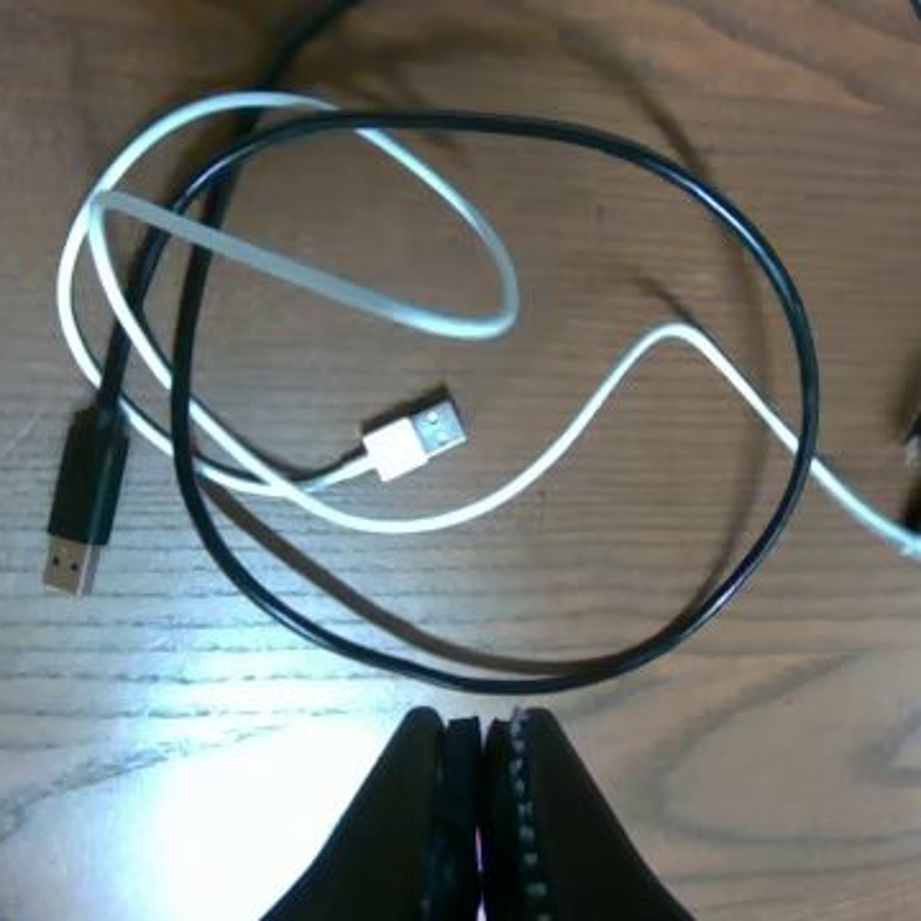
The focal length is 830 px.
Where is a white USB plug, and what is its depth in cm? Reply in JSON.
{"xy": [410, 436], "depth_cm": 23.1}
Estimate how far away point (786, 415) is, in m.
0.27
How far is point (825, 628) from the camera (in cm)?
29.0
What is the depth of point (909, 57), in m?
0.26
